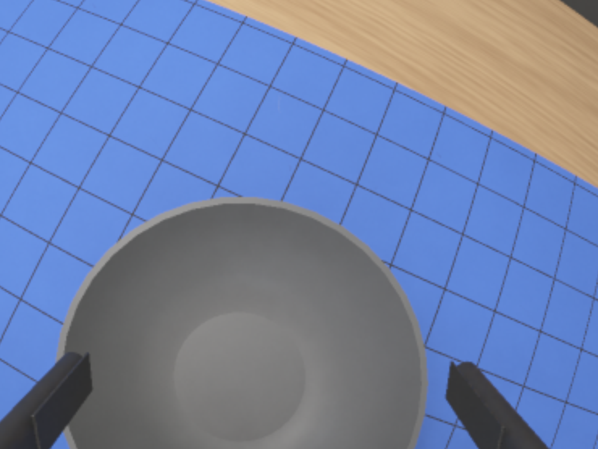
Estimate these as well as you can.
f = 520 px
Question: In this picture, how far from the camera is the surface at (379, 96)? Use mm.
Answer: about 297 mm

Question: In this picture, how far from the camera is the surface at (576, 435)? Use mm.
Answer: about 263 mm

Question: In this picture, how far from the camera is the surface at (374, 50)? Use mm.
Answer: about 306 mm

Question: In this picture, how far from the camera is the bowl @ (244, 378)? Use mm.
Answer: about 243 mm

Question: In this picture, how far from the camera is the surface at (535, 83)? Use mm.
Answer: about 320 mm

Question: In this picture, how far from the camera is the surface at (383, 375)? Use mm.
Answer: about 230 mm

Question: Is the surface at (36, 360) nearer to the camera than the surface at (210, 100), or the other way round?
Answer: the surface at (36, 360)

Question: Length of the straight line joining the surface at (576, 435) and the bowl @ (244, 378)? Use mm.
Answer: about 199 mm

